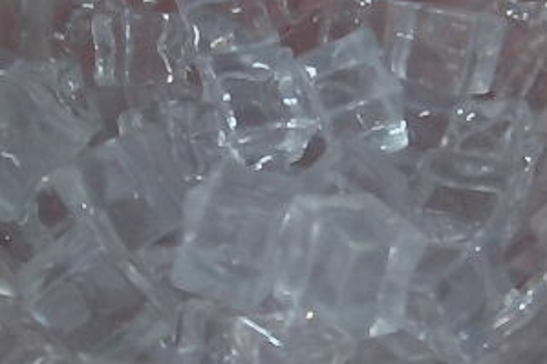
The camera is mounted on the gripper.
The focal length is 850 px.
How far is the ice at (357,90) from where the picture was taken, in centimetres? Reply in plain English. The ice at (357,90) sits 20.8 cm from the camera.
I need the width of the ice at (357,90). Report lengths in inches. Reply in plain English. The physical width of the ice at (357,90) comes out to 0.9 in.
